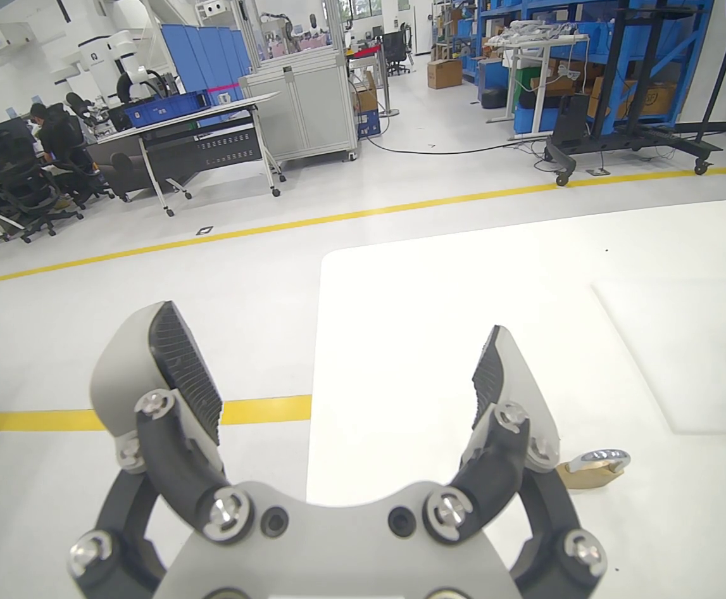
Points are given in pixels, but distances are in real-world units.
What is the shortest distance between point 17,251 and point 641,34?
17.772ft

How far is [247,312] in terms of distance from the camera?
1.495m

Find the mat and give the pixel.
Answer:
(680, 344)

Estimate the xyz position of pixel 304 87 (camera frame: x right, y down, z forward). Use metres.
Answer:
(-0.490, -1.771, 2.516)

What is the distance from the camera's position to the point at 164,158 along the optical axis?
2545 millimetres

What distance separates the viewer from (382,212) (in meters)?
2.021

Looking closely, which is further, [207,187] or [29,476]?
[207,187]

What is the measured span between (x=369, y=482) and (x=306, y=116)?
302.2 centimetres

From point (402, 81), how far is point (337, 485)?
246.27 inches

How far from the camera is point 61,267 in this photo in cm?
224.8

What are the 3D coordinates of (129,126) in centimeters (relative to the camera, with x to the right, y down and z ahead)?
(-216.3, -161.3, 263.4)

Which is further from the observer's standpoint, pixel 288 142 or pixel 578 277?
pixel 288 142

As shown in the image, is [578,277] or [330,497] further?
[578,277]

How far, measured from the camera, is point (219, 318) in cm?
149.2

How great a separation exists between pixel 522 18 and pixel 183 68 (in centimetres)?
511.7

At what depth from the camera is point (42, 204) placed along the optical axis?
2878 millimetres

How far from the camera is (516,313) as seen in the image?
1.213 ft

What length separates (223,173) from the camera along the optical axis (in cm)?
320.0
